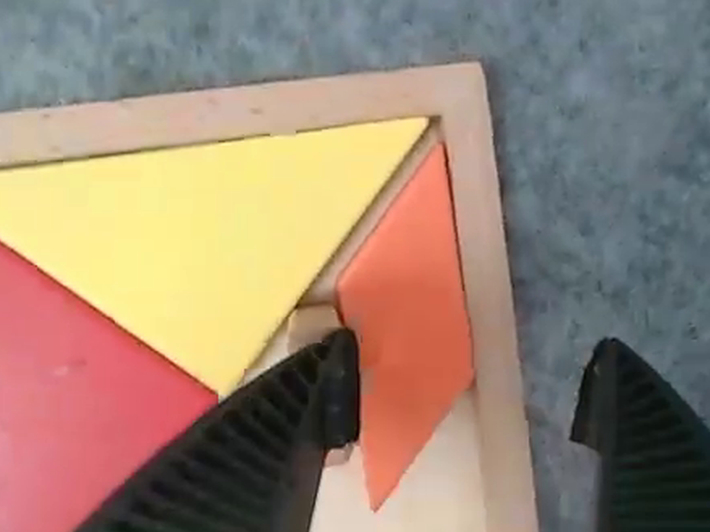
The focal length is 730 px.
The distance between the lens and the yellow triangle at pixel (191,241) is 14.8 cm.
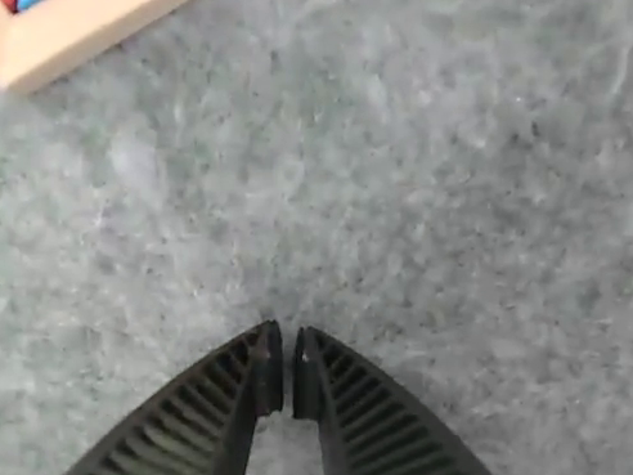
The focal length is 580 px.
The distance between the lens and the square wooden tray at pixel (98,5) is 11.2 cm.
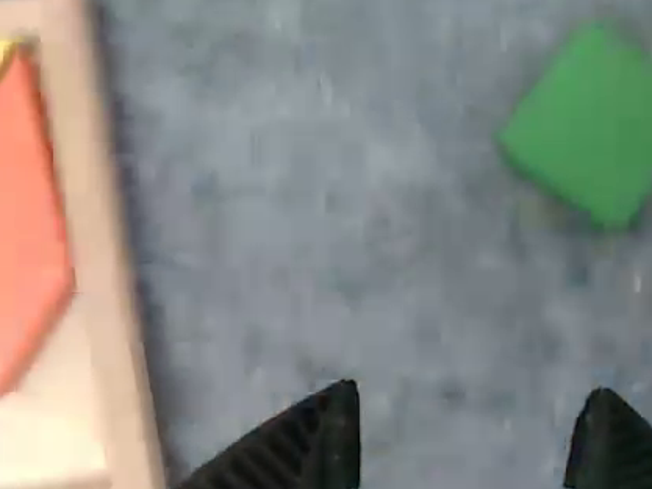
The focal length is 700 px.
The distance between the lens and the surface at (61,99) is 16.5 cm.
